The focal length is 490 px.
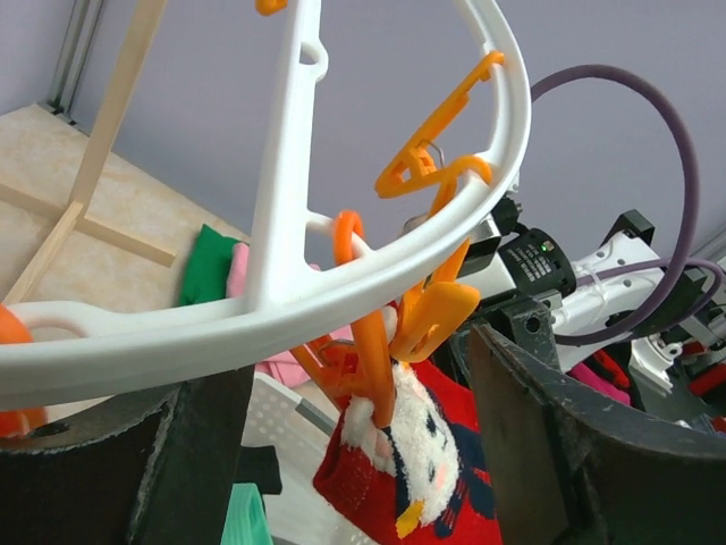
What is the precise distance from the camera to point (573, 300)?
0.425 m

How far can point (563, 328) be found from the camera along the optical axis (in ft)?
1.406

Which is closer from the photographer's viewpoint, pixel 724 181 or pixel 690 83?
pixel 690 83

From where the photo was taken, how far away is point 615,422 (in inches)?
2.98

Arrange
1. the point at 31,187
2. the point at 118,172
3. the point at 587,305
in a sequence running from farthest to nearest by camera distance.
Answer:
the point at 118,172, the point at 31,187, the point at 587,305

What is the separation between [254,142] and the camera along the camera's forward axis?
2.735ft

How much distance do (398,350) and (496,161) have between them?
70 millimetres

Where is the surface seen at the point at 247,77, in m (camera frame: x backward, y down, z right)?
(-0.778, -0.310, -0.184)

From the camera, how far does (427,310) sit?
159 mm

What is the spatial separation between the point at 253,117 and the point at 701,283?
0.669 metres

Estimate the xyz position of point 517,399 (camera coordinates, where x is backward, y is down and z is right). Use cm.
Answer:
(-10.2, 2.6, 3.2)

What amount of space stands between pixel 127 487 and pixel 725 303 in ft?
3.824

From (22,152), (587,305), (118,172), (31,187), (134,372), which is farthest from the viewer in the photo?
(118,172)

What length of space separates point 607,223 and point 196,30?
73.3cm

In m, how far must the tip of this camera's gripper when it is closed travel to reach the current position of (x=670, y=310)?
0.437

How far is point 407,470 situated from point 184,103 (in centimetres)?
79.4

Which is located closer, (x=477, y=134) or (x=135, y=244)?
(x=135, y=244)

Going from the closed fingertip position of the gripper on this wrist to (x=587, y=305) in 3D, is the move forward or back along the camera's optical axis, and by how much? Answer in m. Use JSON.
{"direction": "forward", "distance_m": 0.275}

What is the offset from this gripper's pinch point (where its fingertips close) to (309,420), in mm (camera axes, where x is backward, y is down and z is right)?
(-401, 147, -60)

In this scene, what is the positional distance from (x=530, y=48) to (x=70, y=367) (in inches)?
30.26

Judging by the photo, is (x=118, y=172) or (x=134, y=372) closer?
(x=134, y=372)

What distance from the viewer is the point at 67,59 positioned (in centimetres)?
78.0

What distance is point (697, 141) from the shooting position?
74.1cm

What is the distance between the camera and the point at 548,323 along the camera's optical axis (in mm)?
251

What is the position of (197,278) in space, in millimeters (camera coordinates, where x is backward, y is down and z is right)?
(-676, 9, -229)

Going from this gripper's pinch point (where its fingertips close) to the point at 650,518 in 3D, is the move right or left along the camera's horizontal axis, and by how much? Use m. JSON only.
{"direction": "right", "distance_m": 0.035}

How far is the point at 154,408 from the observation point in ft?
0.271
